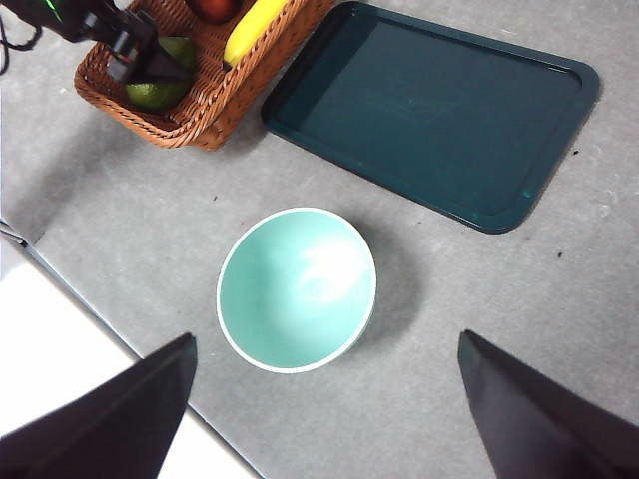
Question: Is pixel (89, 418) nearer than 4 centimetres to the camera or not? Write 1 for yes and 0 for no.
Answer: 0

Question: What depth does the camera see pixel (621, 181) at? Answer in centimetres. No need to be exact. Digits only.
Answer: 33

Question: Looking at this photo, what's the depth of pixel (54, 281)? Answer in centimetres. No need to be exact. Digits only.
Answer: 46

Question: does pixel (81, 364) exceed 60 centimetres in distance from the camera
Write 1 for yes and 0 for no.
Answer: 0

